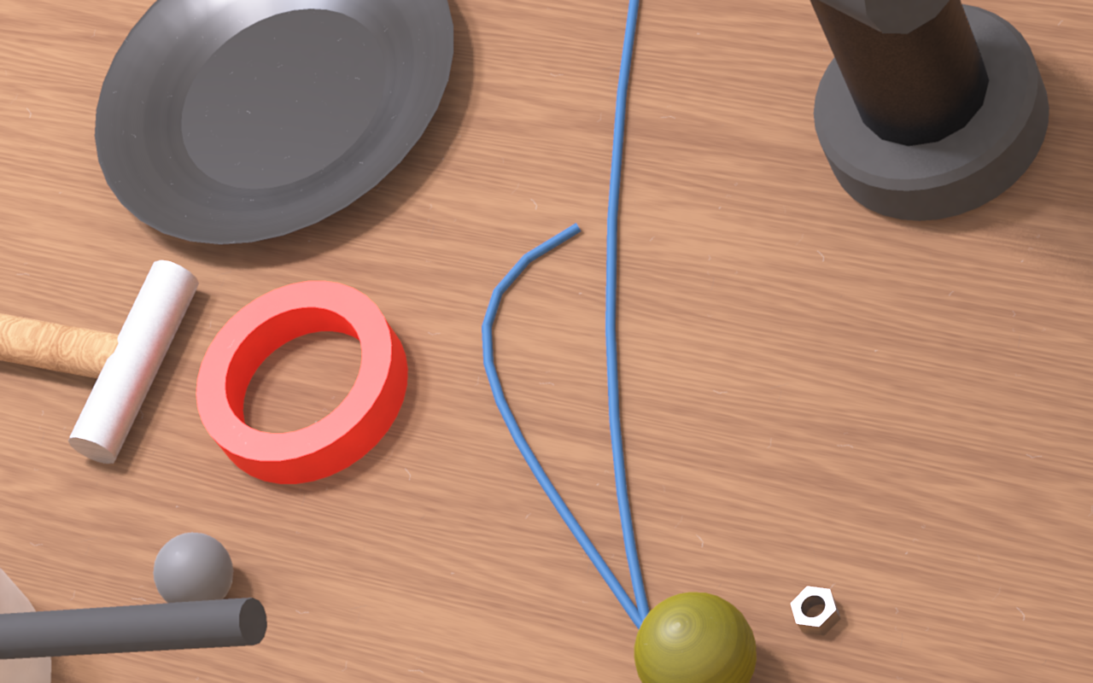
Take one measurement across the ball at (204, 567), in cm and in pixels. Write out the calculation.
Real size ≈ 3.9 cm
Opposite edges: (154, 567), (232, 567)
Apparent size = 232 - 154 = 78 px
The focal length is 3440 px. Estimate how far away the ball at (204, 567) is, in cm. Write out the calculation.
Depth = focal length · real size / apparent size = 3440 · 3.9 / 78 = 172.0 cm
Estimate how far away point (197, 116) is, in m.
1.906
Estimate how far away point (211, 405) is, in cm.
176.8
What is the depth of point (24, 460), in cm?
182.1
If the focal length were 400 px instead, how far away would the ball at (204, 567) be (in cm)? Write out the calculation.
Depth = focal length · real size / apparent size = 400 · 3.9 / 78 = 20.0 cm
